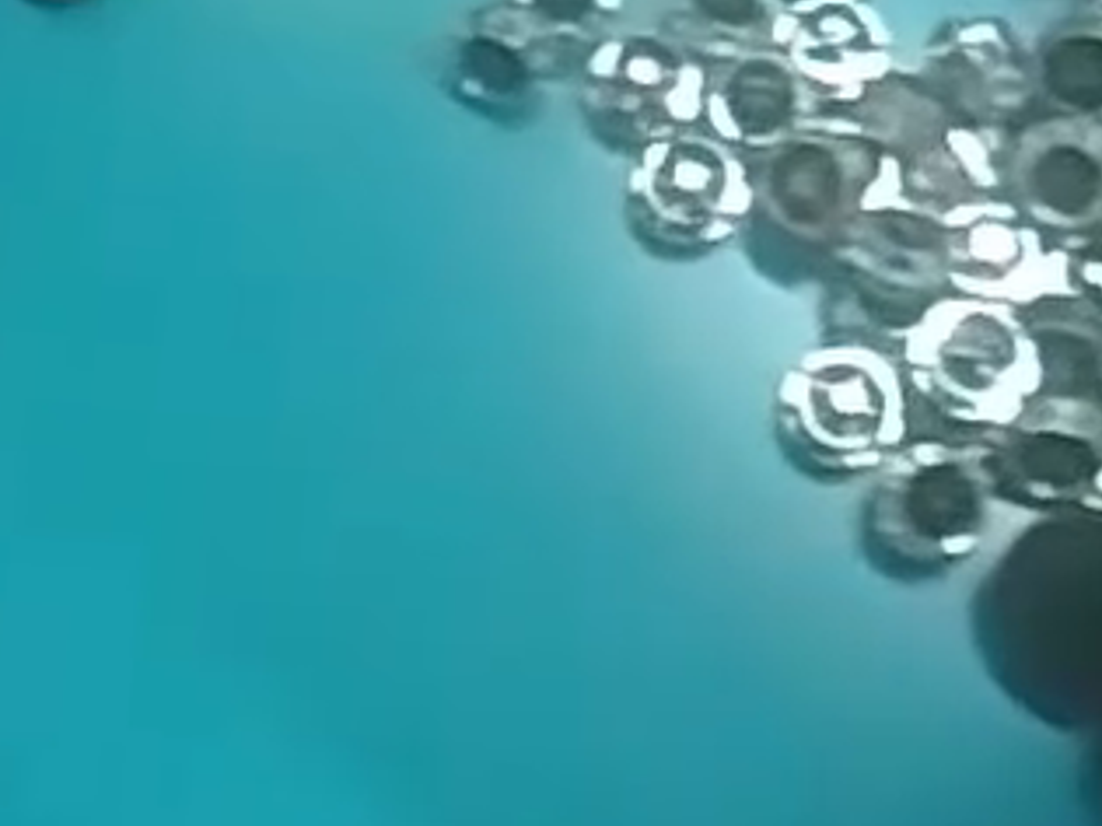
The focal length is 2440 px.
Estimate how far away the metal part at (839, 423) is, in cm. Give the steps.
Edges: (839, 345), (839, 484)
Actual span ≈ 3.1 cm
Span in the image = 484 − 345 = 139 px
Depth = focal length × actual span ÷ span in the image = 2440 × 3.1 ÷ 139 = 54.4 cm
